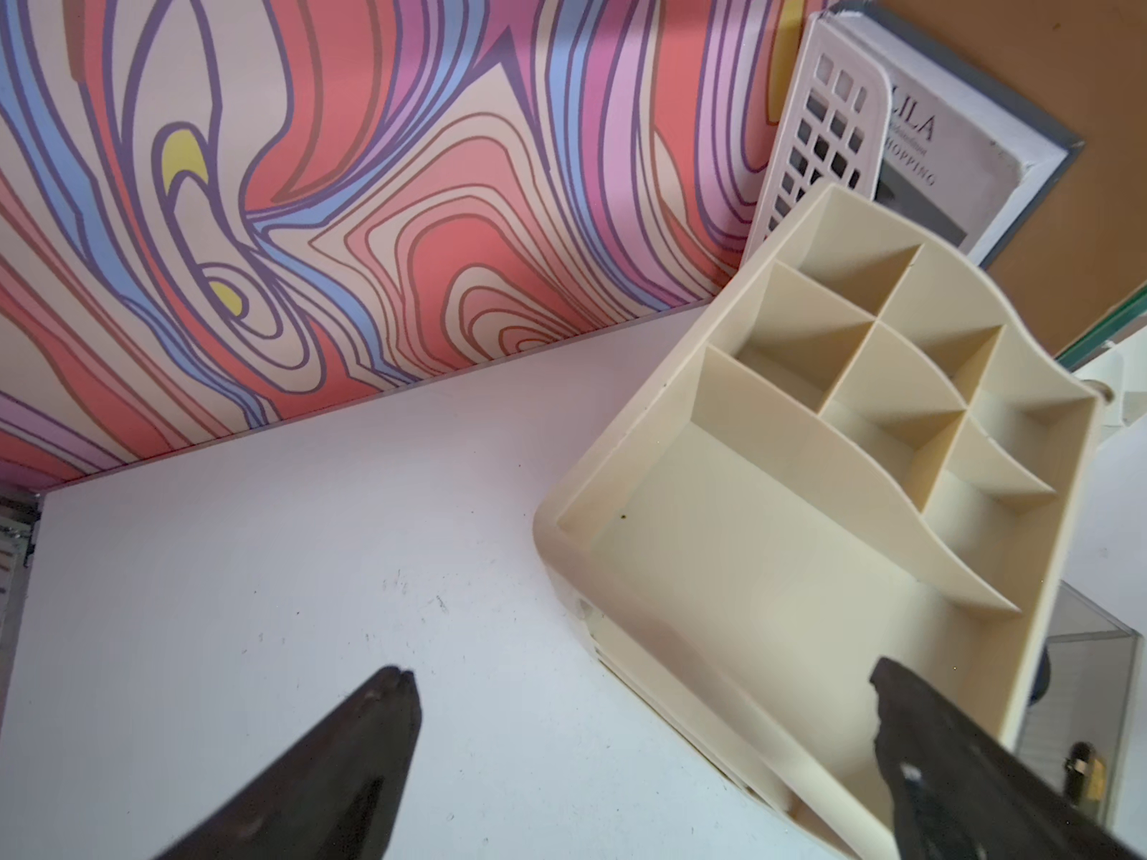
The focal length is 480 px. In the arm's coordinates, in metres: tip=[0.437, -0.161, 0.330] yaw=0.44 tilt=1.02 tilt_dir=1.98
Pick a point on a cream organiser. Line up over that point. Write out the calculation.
Cream organiser: at (806, 521)
Where the gripper would land: (618, 729)
Gap right in the image ≈ 0.075 m
Gap up in the image ≈ 0.066 m
Image right, in the arm's axes = (cos(yaw), sin(yaw)) = (cos(0.44), sin(0.44)) = (0.905, 0.426)
Image up, in the arm's axes = (-sin(yaw), cos(yaw)) = (-0.426, 0.905)
Move = gap right · image right + gap up · image up = 0.075 · (0.905, 0.426) + 0.066 · (-0.426, 0.905) = (0.040, 0.092) m
Target = tip + move = (0.437, -0.161) + (0.040, 0.092) = (0.477, -0.069) m
Distance to move = √(0.040² + 0.092²) = 0.100 m
Already lined up (within 0.02 m)? 0.100 ≥ 0.02, so no
